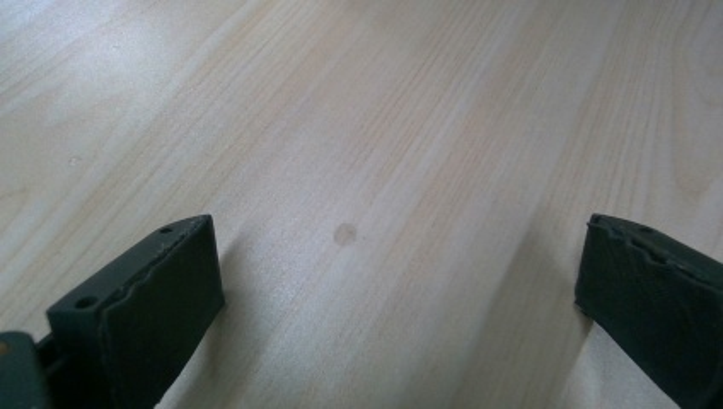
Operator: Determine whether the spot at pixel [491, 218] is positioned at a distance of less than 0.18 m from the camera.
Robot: yes
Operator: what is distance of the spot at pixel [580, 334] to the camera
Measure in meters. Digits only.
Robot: 0.094
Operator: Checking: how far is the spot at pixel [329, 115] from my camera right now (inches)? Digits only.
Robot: 4.7
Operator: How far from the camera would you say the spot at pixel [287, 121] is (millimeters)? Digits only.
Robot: 118
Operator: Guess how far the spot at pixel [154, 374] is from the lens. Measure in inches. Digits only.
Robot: 2.5
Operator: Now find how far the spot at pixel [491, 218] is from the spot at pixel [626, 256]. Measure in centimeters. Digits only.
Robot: 3.9
